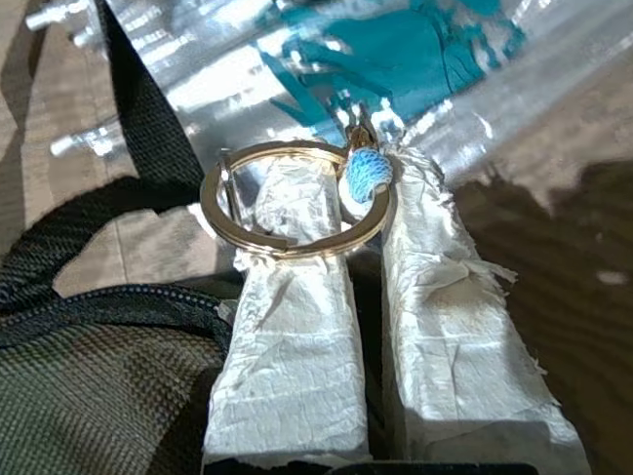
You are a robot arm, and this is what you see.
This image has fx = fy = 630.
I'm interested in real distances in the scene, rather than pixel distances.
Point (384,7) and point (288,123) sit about 66 millimetres from each other.
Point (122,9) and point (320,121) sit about 105 millimetres from each other.
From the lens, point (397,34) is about 268 millimetres away.
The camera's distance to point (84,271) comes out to 317 millimetres.
